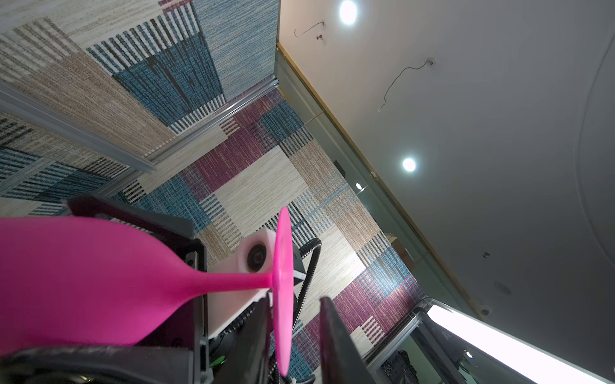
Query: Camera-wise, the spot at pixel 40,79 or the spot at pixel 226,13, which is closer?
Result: the spot at pixel 40,79
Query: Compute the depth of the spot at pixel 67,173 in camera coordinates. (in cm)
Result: 61.1 centimeters
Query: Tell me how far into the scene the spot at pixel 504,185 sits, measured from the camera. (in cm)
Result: 157.1 centimeters
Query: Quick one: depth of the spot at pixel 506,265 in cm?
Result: 193.6 centimeters
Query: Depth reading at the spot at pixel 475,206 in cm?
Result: 186.1 centimeters
